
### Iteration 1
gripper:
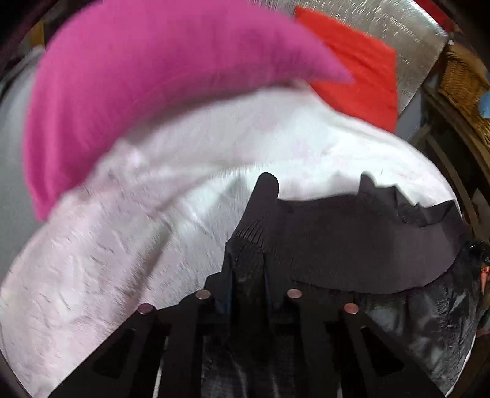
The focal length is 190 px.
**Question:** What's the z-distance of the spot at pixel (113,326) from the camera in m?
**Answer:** 0.111 metres

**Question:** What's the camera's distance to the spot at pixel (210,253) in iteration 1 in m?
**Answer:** 0.167 metres

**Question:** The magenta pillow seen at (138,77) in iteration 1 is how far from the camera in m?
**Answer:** 0.082 metres


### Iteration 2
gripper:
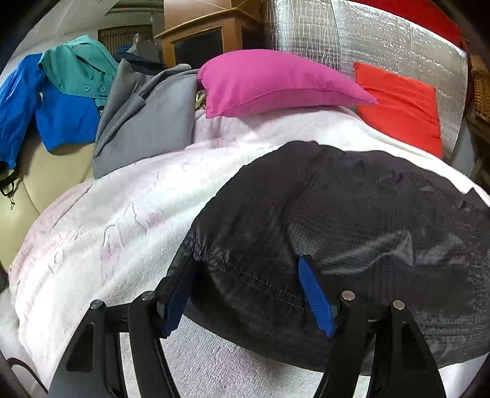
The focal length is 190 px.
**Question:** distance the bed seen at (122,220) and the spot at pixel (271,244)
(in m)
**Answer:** 0.199 metres

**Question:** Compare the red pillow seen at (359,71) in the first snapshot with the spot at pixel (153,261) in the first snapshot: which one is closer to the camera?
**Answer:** The spot at pixel (153,261) in the first snapshot


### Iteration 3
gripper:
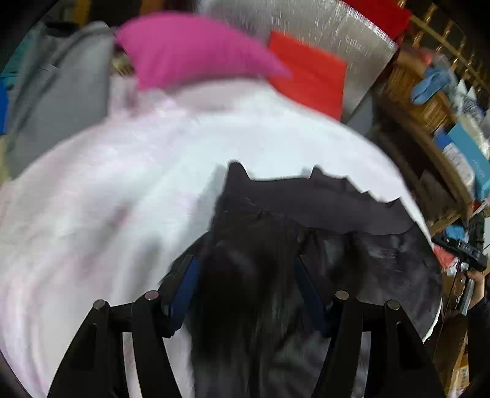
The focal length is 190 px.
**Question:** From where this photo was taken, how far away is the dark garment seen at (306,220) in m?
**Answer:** 0.218 metres

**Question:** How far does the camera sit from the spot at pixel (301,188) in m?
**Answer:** 0.256 metres

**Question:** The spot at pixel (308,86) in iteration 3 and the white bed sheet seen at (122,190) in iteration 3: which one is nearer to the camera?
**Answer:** The white bed sheet seen at (122,190) in iteration 3

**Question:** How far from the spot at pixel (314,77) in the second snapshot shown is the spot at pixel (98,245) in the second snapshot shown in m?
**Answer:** 0.447 metres

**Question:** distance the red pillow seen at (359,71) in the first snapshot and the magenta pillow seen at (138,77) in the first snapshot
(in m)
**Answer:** 0.575 metres

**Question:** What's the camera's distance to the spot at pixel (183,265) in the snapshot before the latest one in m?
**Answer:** 0.095 metres

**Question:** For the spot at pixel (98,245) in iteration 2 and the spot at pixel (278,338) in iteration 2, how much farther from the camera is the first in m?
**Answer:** 0.094 metres

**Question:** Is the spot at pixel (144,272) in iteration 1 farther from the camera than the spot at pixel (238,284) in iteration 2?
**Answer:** Yes

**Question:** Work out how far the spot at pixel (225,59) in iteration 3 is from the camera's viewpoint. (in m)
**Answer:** 0.266 metres

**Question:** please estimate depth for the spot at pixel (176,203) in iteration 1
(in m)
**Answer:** 0.190 metres

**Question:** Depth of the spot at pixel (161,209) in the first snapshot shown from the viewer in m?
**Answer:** 0.183 metres

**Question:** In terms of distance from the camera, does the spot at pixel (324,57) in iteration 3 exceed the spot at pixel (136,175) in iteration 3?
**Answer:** Yes

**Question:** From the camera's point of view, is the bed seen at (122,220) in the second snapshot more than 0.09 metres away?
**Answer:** Yes

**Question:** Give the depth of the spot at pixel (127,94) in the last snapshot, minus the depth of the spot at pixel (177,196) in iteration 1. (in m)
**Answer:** 0.105 metres

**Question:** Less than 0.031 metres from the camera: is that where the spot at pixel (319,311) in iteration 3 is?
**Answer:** No

